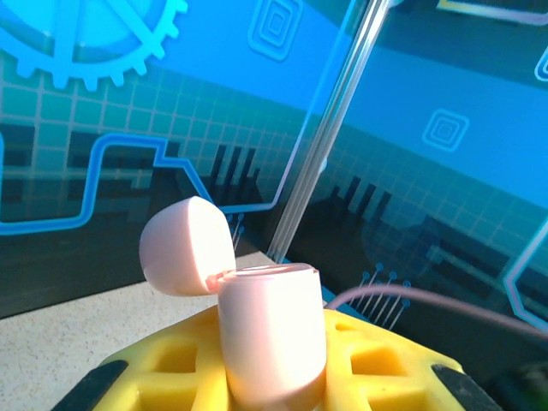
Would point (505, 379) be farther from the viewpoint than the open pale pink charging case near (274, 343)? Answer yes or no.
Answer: yes
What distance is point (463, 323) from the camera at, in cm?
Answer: Point (463, 323) appears at a camera distance of 70.6 centimetres.
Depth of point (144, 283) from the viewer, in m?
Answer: Point (144, 283) appears at a camera distance of 0.653 metres.
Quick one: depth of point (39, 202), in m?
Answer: Relative to the camera, point (39, 202) sits at a depth of 0.446 metres.
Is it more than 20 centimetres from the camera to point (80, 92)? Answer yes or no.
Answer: yes
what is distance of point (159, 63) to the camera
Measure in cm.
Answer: Relative to the camera, point (159, 63) sits at a depth of 47.9 centimetres.
